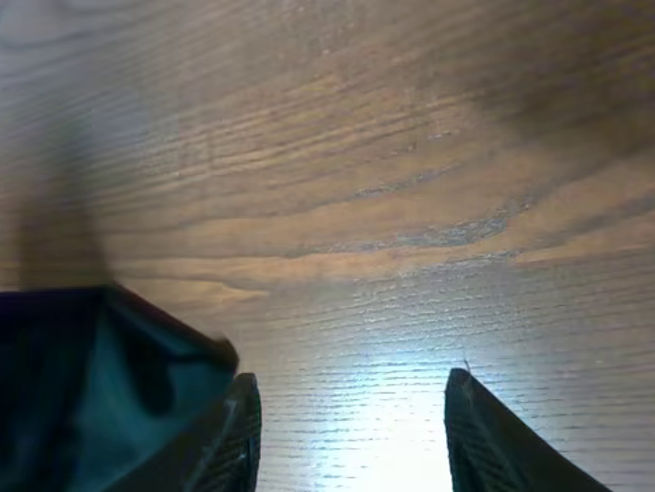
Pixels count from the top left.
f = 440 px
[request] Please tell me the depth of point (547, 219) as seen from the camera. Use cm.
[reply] 20.6 cm
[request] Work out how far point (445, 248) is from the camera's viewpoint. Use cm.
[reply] 22.6 cm
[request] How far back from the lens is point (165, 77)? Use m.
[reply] 0.303 m
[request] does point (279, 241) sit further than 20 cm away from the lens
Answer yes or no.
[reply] Yes
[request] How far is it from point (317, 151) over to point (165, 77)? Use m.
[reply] 0.128 m
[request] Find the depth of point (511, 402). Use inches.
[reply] 8.4 in
